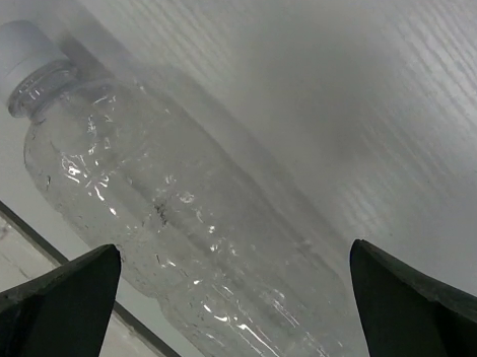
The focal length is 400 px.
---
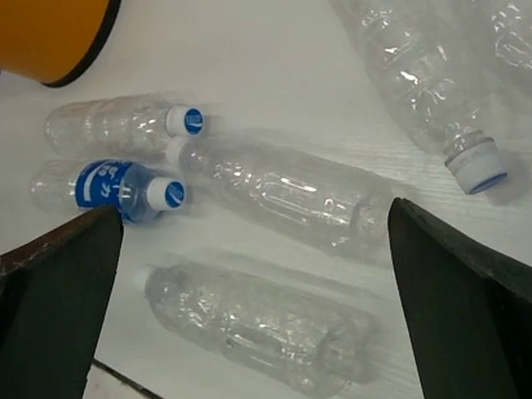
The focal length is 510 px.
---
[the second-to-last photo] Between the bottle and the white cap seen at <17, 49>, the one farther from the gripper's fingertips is the white cap.
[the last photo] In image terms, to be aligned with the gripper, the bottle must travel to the left.
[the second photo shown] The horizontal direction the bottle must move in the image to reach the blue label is left.
